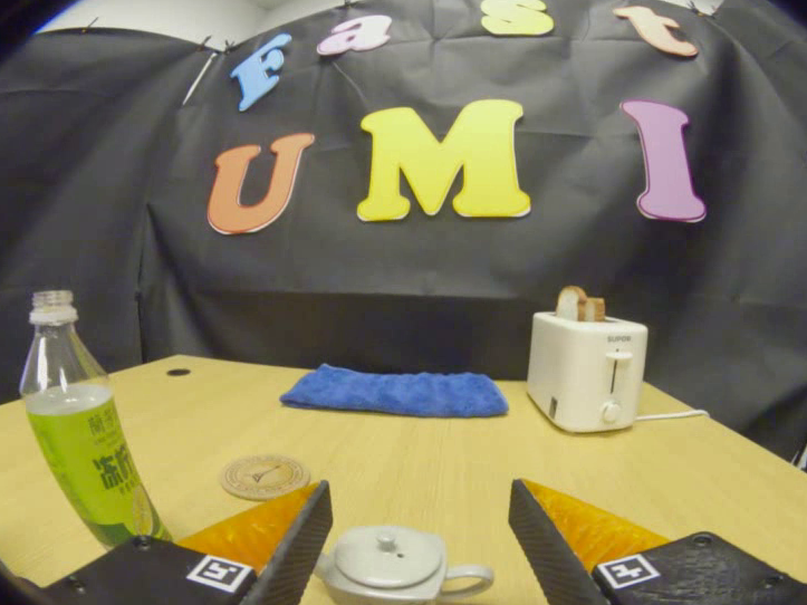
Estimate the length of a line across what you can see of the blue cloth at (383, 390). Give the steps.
Real size ≈ 35.5 cm
Edge pixels: (293, 386), (504, 397)
Size in the image = √((504 − 293)² + (397 − 386)²) = 211 px
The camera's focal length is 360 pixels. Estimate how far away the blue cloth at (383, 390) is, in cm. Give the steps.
Distance = focal length × real size ÷ size in the image = 360 × 35.5 ÷ 211 = 60.6 cm
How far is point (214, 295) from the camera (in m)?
0.801
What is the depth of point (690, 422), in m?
0.416
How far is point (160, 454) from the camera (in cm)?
30.7
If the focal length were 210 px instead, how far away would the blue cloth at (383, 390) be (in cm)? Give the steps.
Distance = focal length × real size ÷ size in the image = 210 × 35.5 ÷ 211 = 35.3 cm
